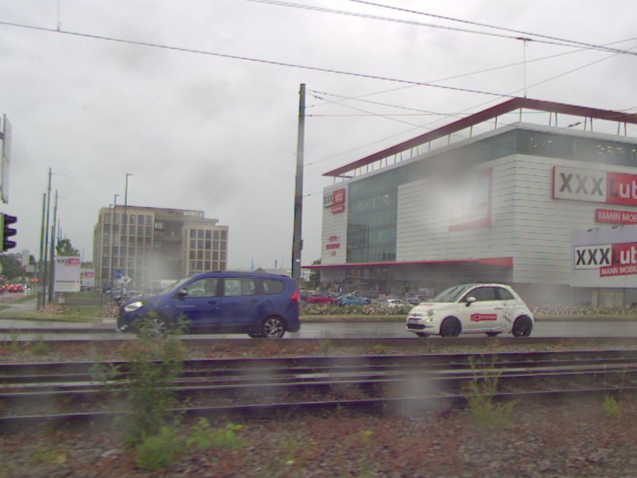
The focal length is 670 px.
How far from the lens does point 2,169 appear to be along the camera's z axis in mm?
20139

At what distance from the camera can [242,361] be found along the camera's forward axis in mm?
12455

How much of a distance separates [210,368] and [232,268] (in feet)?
18.8

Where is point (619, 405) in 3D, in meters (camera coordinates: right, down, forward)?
(3.69, 1.97, 8.19)

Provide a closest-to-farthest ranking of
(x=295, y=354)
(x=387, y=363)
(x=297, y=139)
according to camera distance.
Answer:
1. (x=387, y=363)
2. (x=295, y=354)
3. (x=297, y=139)

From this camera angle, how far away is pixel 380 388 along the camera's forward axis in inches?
386

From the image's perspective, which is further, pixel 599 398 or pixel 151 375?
pixel 599 398

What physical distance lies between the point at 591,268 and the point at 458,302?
35825 millimetres

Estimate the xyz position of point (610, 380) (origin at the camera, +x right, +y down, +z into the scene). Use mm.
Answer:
(4903, 2280, 11211)

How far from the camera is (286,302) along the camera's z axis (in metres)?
16.3

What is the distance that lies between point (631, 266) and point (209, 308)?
39.2 m

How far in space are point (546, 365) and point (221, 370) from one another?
5895 millimetres

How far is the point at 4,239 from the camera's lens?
2012 centimetres

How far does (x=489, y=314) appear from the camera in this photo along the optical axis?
18.3 meters

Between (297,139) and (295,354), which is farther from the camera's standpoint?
(297,139)

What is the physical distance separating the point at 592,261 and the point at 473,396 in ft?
147

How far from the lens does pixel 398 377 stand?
10.2 meters

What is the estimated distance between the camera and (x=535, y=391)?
9.44m

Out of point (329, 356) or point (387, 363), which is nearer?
point (387, 363)

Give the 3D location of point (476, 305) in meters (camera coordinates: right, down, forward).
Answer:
(4.31, 1.74, 18.19)

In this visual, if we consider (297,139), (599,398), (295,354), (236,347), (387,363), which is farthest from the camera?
(297,139)

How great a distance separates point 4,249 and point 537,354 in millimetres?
15669

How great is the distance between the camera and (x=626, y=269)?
46.7m
